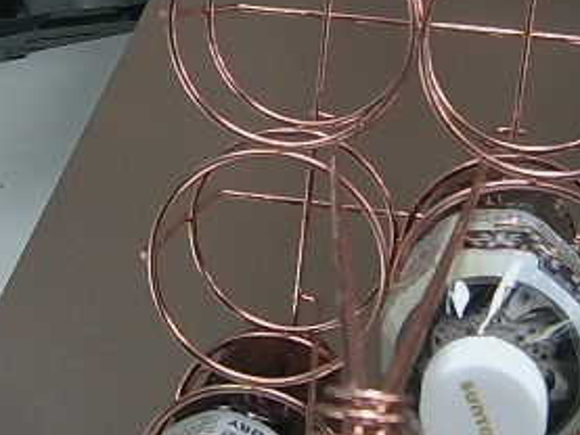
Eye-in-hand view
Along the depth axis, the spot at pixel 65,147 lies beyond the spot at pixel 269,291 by 13.9cm.
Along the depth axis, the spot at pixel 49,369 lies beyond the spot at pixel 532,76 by 12.4cm.
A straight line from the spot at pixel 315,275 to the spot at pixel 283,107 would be 11.1cm long.
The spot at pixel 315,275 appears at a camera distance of 64.4cm.
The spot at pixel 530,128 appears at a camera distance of 59.0cm.
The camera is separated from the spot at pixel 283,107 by 63.0cm.
